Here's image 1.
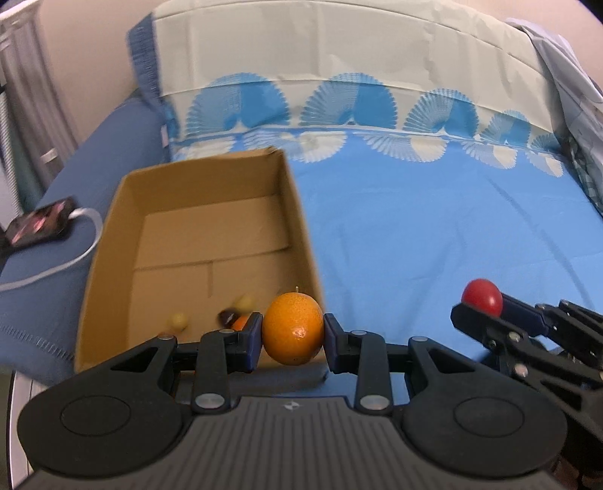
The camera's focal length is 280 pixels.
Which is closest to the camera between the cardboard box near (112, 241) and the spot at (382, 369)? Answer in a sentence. I'd say the spot at (382, 369).
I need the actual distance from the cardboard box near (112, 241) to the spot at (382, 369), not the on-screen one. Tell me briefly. Best guess: 41.4 centimetres.
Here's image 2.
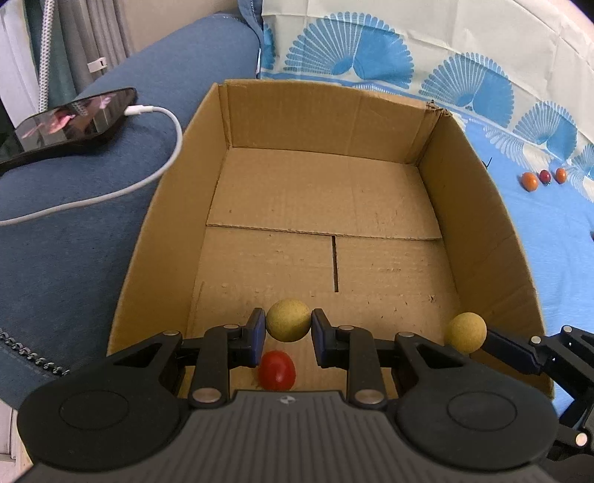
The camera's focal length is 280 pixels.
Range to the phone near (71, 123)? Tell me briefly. Roughly 15.7 centimetres.
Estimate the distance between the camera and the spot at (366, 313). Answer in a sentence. The camera is 24.5 centimetres from the spot at (366, 313).
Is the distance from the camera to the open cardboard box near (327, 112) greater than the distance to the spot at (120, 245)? yes
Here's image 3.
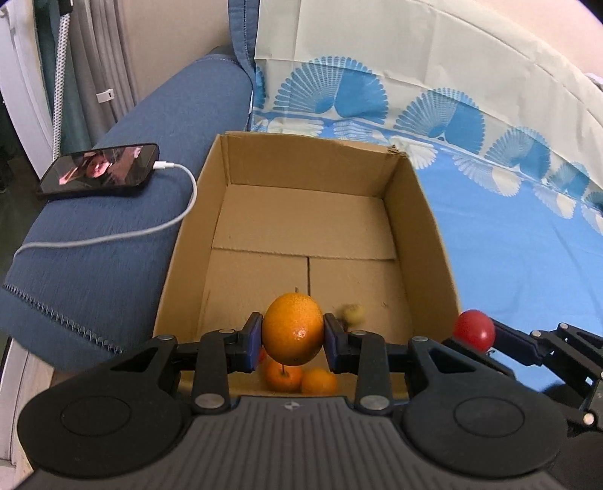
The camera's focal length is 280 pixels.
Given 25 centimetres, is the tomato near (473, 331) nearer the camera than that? yes
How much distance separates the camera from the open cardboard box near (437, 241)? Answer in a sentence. The open cardboard box near (437, 241) sits about 29.4 centimetres away.
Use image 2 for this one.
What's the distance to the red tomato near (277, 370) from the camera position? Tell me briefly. Close to 18.9 centimetres.
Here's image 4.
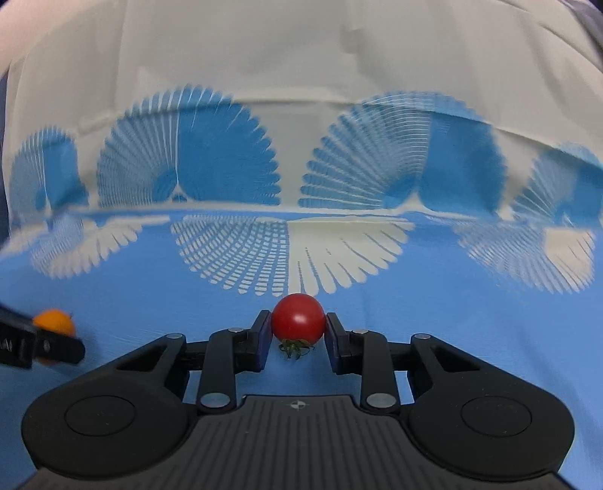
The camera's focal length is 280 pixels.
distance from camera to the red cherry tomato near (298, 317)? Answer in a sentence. That's 13.1 centimetres.
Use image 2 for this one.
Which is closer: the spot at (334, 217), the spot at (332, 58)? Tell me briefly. Closer: the spot at (334, 217)
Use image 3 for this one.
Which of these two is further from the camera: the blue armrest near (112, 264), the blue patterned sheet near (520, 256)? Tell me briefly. The blue patterned sheet.
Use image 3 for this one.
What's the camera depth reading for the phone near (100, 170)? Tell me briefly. 24.9 centimetres from the camera.
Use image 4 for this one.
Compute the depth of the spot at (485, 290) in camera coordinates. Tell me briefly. Looks like 20.6 centimetres.
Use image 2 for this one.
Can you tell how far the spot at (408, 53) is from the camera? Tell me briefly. Roughly 43.3 centimetres.
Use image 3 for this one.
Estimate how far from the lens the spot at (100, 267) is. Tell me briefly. Close to 20.9 centimetres.
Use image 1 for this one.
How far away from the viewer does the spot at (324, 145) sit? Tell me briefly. About 65.7 centimetres.
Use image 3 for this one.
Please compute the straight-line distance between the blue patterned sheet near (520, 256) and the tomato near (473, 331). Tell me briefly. 48.3 centimetres
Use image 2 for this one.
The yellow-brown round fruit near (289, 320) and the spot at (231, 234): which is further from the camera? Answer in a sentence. My answer is the spot at (231, 234).
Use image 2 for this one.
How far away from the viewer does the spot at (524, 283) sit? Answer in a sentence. It's about 15.6 centimetres away.
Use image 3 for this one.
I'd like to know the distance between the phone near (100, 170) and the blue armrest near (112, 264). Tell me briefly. Just about 11.9 centimetres.
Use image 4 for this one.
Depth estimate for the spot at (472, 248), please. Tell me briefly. 25.6 centimetres from the camera.
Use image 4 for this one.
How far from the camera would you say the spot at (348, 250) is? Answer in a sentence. It's 26.5 centimetres away.
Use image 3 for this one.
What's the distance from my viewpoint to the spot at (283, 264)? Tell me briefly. Roughly 37.8 centimetres from the viewpoint.
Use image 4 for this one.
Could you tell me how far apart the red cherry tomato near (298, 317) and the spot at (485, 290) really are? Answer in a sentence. That's roughly 17.9 centimetres.
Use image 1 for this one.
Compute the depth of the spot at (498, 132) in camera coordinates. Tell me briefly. Approximately 70.1 centimetres.
